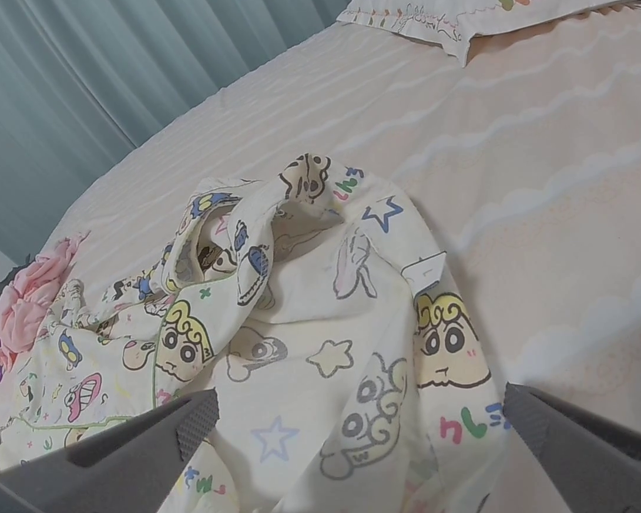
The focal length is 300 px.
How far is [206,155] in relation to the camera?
48.8cm

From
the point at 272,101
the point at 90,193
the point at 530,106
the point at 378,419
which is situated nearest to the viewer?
the point at 378,419

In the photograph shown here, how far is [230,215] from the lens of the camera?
0.198 meters

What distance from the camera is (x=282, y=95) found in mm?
509

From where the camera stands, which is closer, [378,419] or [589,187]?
[378,419]

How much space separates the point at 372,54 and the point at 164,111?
1349 mm

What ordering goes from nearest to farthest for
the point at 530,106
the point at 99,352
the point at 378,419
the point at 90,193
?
the point at 378,419, the point at 530,106, the point at 99,352, the point at 90,193

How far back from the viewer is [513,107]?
19.4 centimetres

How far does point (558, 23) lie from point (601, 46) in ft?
0.337

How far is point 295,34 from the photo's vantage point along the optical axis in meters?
1.197

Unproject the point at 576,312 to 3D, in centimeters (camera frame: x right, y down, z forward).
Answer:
(10.4, 2.5, 9.8)

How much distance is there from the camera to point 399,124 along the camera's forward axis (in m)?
0.252

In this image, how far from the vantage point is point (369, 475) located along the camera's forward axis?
0.085 m

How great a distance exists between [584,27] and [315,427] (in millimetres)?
479

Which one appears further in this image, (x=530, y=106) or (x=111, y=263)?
(x=111, y=263)

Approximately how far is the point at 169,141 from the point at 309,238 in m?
0.832

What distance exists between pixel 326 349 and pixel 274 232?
0.080 metres

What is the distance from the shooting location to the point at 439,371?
4.14 inches

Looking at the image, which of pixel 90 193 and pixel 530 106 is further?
pixel 90 193

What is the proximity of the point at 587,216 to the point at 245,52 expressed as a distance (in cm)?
152.6

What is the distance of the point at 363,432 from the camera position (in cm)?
9.3

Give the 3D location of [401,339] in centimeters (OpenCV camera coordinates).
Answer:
(3.0, 3.1, 11.0)

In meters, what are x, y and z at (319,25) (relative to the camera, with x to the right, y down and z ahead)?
(-0.025, -1.052, 1.177)
